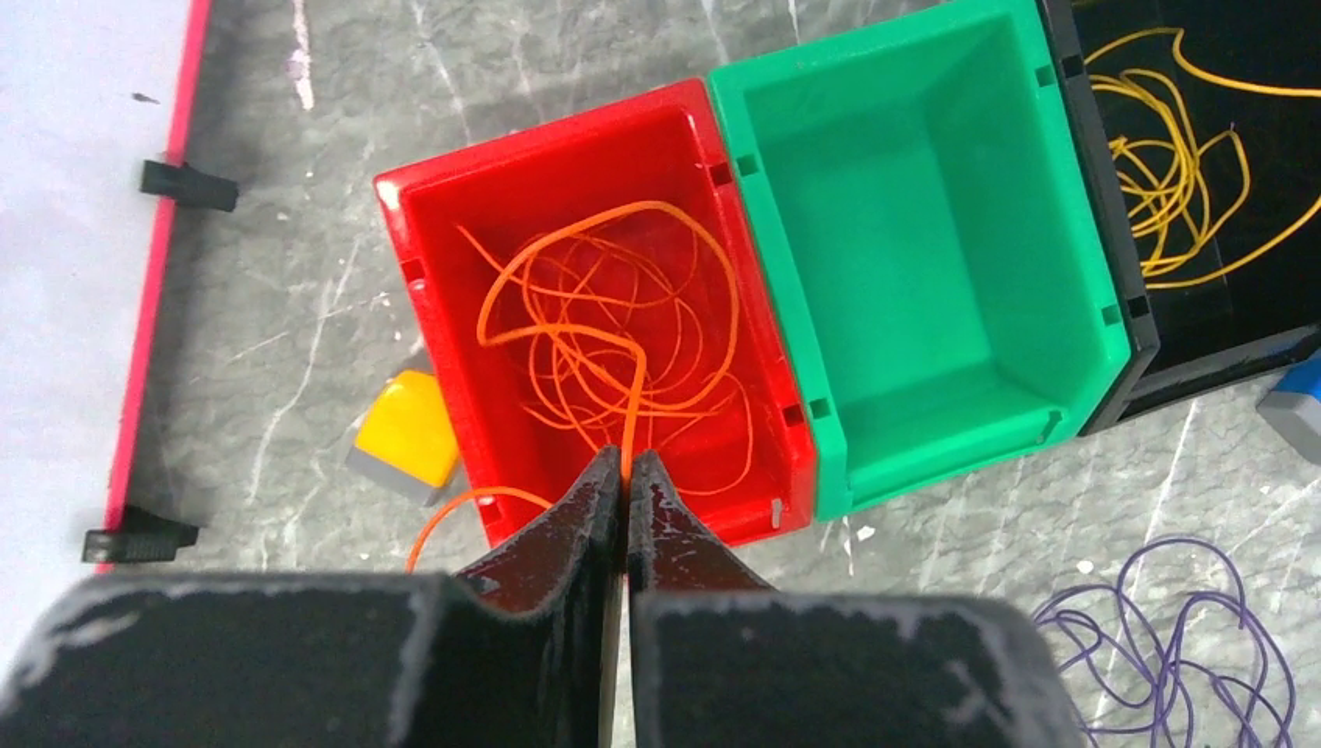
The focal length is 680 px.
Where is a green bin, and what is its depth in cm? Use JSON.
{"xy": [896, 123], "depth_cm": 31.0}
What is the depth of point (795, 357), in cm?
23.7
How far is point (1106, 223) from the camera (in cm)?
23.9
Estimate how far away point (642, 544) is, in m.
0.090
